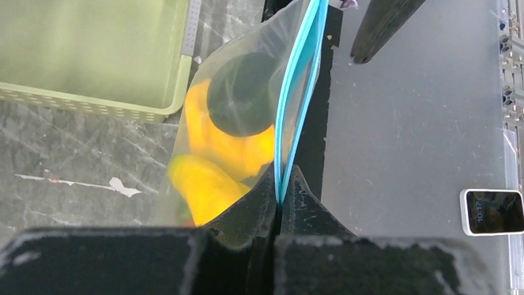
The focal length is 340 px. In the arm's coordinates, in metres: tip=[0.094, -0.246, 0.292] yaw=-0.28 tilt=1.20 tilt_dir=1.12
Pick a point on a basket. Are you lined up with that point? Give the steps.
Basket: pixel (81, 30)
Going straight down, the gripper lands at: (197, 203)
Error right in the image ≈ -0.149 m
Error up in the image ≈ 0.185 m
Image right, in the arm's axes = (cos(yaw), sin(yaw)) = (cos(-0.28), sin(-0.28)) = (0.961, -0.276)
Image up, in the arm's axes = (-sin(yaw), cos(yaw)) = (0.276, 0.961)
Move = error right × image right + error up × image up = -0.149 × (0.961, -0.276) + 0.185 × (0.276, 0.961) = (-0.092, 0.219) m
Target = tip + move = (0.094, -0.246) + (-0.092, 0.219) = (0.002, -0.027) m
Length of the move = √((-0.092)² + 0.219²) = 0.238 m
Lined up (within 0.02 m)? 0.238 ≥ 0.02, so no
